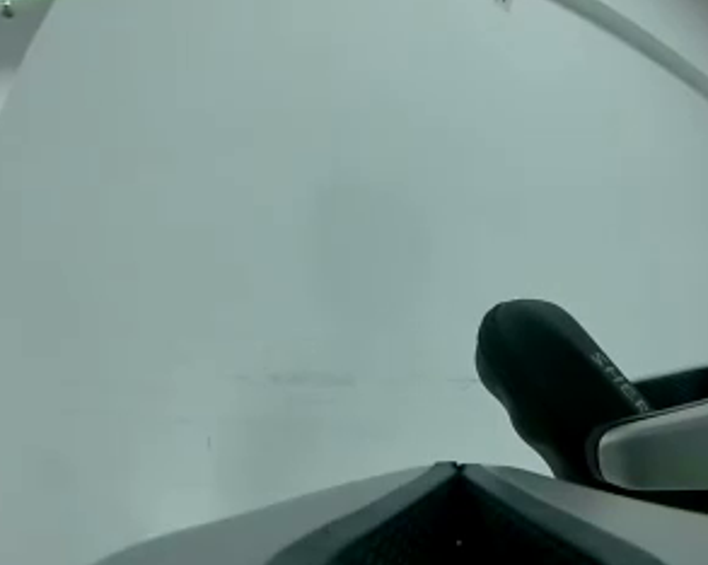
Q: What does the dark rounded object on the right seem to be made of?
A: It looks like it is made of a smooth, dark material, possibly plastic.
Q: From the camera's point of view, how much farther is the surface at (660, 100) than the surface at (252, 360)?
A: approx. 218 mm
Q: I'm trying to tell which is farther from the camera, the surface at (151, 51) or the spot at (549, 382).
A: the surface at (151, 51)
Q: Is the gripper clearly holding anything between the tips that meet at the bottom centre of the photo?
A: No, nothing can be seen held between those tips.
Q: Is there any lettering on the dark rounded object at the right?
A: Yes, pale lettering.
